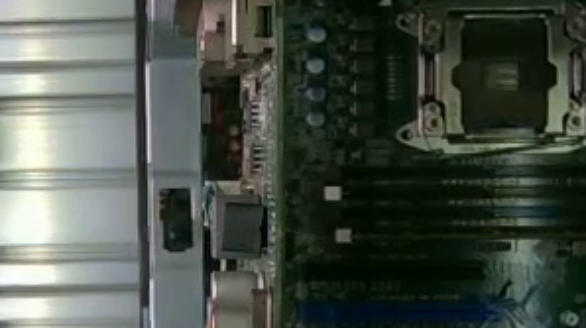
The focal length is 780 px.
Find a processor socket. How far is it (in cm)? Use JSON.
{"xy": [502, 63], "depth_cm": 37.9}
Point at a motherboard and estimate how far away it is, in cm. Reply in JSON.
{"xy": [520, 116], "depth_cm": 38.0}
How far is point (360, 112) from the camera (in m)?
0.380
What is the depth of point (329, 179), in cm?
38.4
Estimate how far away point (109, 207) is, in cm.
40.9
